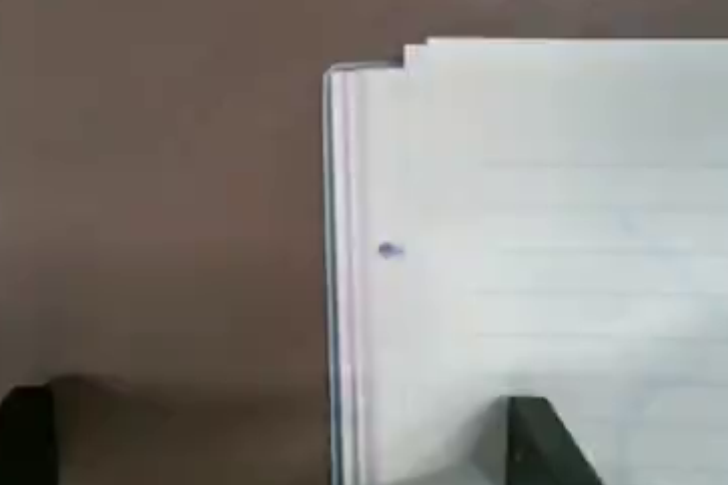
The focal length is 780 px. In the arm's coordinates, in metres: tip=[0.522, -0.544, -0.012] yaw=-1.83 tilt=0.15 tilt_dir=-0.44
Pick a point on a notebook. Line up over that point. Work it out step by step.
Notebook: at (694, 241)
Spot straight below the gripper: (285, 403)
Gap right in the picture ≈ 0.076 m
Gap up in the picture ≈ 0.035 m
Picture right, in the arm's axes = (cos(yaw), sin(yaw)) = (cos(-1.83), sin(-1.83)) = (-0.256, -0.967)
Picture up, in the arm's axes = (-sin(yaw), cos(yaw)) = (0.967, -0.256)
Move = gap right · picture right + gap up · picture up = 0.076 · (-0.256, -0.967) + 0.035 · (0.967, -0.256) = (0.014, -0.082) m
Goal = tip + move = (0.522, -0.544) + (0.014, -0.082) = (0.536, -0.626) m
Length of the move = √(0.014² + (-0.082)²) = 0.083 m
Already lined up (within 0.02 m)? 0.083 ≥ 0.02, so no
